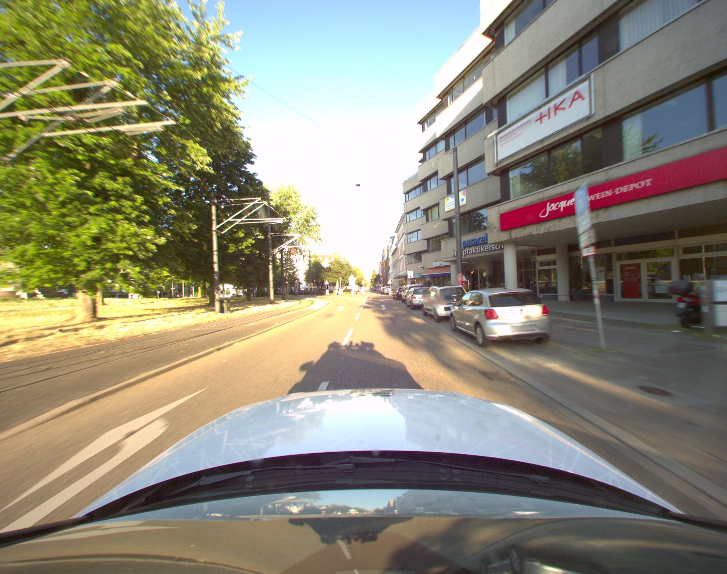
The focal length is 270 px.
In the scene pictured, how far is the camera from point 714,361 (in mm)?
4649

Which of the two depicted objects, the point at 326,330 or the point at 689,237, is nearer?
the point at 326,330

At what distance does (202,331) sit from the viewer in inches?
417

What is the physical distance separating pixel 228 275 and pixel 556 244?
2289 centimetres

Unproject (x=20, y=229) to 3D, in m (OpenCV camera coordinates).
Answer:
(-11.73, -1.85, 9.15)

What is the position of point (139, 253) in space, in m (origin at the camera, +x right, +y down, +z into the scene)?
(-8.64, -1.19, 10.26)

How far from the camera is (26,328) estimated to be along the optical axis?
33.4 ft

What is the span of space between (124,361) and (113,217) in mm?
7365

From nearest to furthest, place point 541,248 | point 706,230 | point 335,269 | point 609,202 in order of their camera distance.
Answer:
point 609,202 → point 706,230 → point 541,248 → point 335,269

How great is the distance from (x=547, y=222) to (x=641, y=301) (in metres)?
7.25

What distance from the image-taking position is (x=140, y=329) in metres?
10.6

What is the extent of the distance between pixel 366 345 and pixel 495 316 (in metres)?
3.36

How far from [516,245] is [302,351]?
1458 cm

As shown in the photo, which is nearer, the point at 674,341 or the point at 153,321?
the point at 674,341

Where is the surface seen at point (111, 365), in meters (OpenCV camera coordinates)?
(-5.46, 1.67, 5.77)

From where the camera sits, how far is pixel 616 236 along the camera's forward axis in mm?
14479

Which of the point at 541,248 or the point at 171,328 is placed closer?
the point at 171,328

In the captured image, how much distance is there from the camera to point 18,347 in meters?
7.45

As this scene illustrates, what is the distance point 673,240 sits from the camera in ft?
42.4

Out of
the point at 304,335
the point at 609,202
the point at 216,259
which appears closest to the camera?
the point at 304,335

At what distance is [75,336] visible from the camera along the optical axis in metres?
8.80

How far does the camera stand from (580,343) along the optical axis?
21.1 ft

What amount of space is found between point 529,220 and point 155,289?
1843cm
